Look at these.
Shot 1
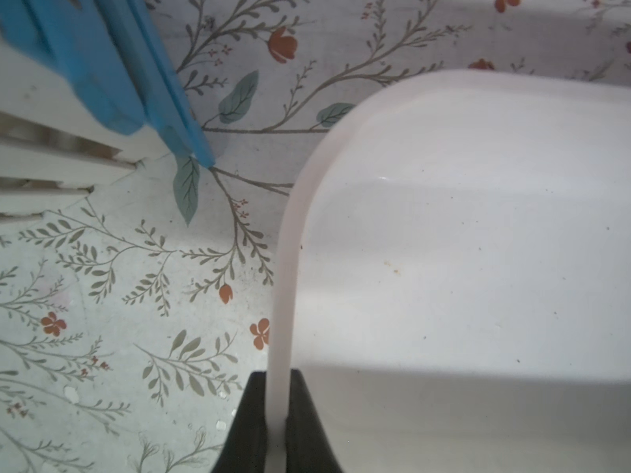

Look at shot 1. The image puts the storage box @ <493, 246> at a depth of 15 cm.
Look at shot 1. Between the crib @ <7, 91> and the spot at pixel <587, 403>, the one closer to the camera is the crib @ <7, 91>.
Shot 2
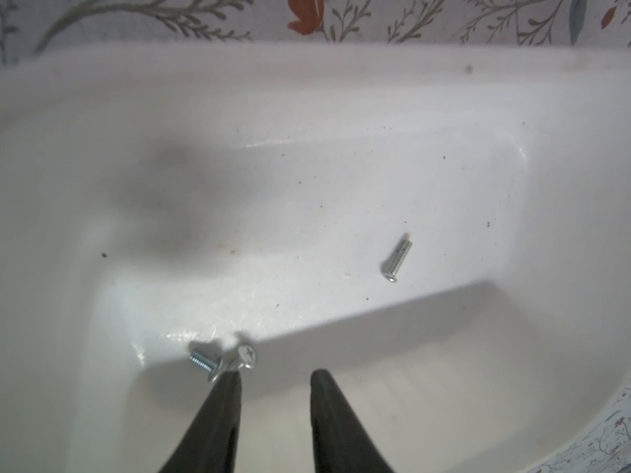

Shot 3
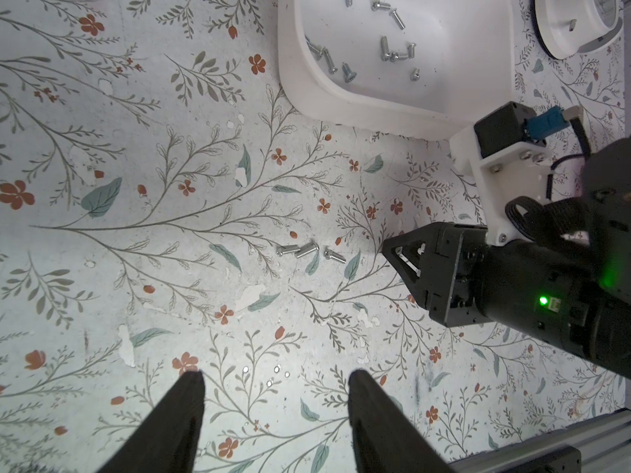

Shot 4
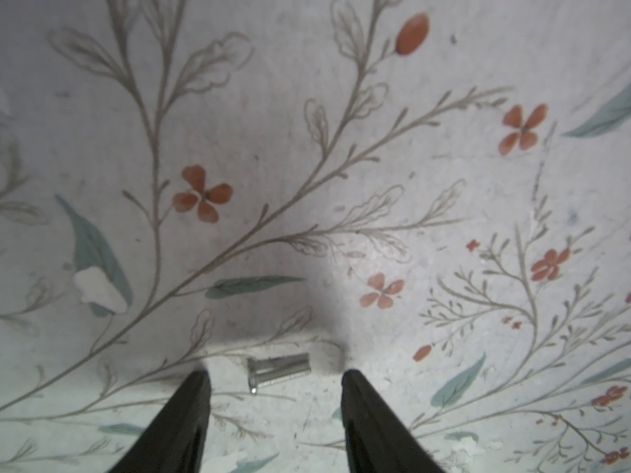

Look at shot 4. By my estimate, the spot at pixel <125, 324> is 7 cm from the camera.
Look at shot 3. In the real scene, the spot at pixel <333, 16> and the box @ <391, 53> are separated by 7 cm, point to point.
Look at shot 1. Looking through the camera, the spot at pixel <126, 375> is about 15 cm away.
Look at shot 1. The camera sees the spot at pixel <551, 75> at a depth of 15 cm.
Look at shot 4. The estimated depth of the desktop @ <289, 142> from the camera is 6 cm.
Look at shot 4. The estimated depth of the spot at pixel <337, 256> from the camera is 8 cm.
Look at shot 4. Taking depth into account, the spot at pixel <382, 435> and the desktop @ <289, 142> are 7 cm apart.
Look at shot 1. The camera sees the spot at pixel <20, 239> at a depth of 13 cm.
